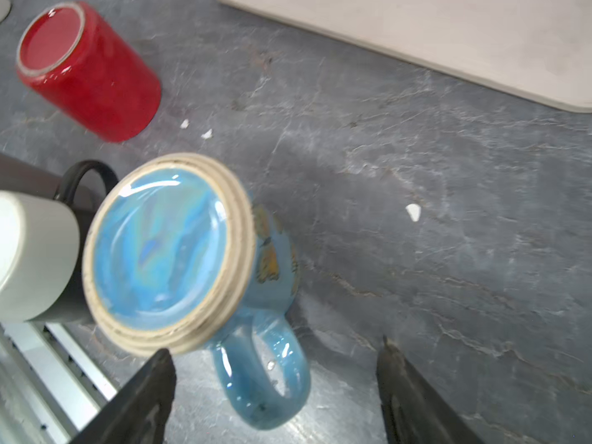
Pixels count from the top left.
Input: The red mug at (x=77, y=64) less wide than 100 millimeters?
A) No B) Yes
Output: B
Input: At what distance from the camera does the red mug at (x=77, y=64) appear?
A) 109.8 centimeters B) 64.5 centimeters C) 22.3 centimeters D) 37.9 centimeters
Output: C
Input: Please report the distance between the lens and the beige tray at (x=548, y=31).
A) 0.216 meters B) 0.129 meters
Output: A
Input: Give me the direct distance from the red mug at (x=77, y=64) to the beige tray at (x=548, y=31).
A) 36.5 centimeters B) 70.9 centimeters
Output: A
